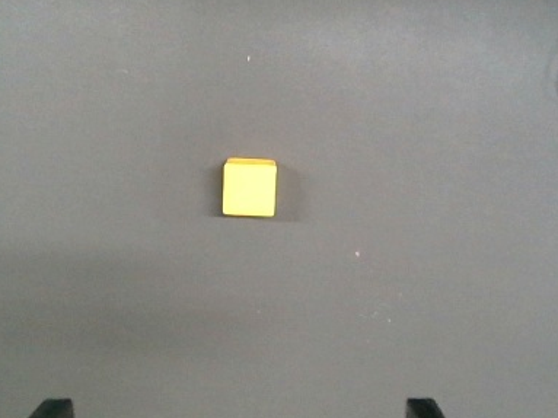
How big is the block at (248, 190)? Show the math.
True size ≈ 5.7 cm
Edge pixels: (248, 216), (250, 157)
Size in pixels = √((250 − 248)² + (216 − 157)²) = 59 px
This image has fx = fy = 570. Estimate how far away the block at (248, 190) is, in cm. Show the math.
Distance from the camera = focal length × true size ÷ size in pixels = 570 × 5.7 ÷ 59 = 55.1 cm
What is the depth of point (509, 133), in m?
0.58
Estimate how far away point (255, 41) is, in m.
0.57
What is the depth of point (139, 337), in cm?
63.1
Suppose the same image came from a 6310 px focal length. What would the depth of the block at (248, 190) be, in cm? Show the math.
Distance from the camera = focal length × true size ÷ size in pixels = 6310 × 5.7 ÷ 59 = 609.6 cm
